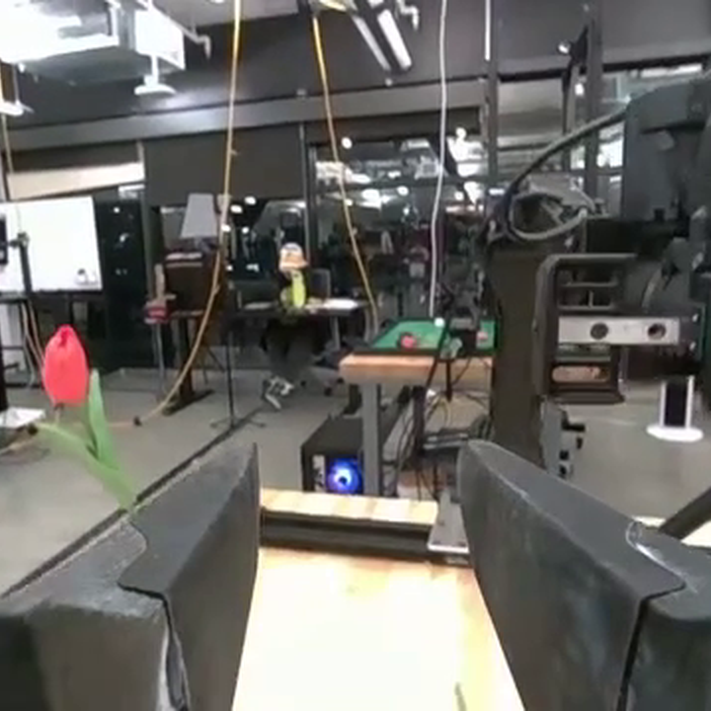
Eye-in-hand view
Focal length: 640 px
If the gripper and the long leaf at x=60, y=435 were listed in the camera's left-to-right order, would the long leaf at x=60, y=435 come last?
No

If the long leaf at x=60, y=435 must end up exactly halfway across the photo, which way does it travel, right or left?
Right

